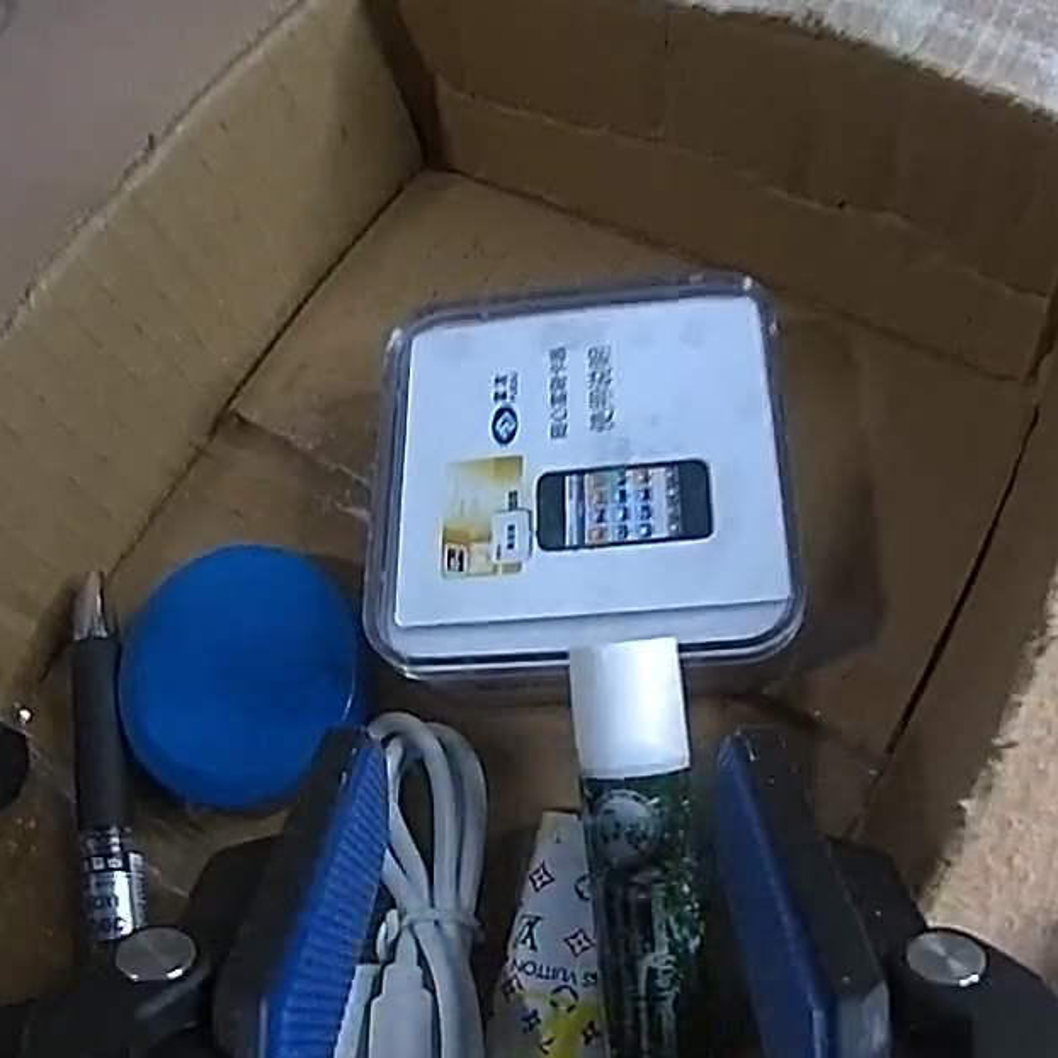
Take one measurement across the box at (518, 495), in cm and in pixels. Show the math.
True size ≈ 6.9 cm
Opposite edges: (370, 509), (785, 471)
Apparent size = √((785 - 370)² + (509 - 471)²) = 417 px
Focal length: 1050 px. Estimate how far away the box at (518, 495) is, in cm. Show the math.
Distance = focal length × true size / apparent size = 1050 × 6.9 / 417 = 17.4 cm
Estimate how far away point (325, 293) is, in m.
0.23
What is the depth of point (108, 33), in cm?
31.5
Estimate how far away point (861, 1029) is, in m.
0.07
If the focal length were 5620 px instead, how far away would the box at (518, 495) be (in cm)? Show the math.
Distance = focal length × true size / apparent size = 5620 × 6.9 / 417 = 93.0 cm
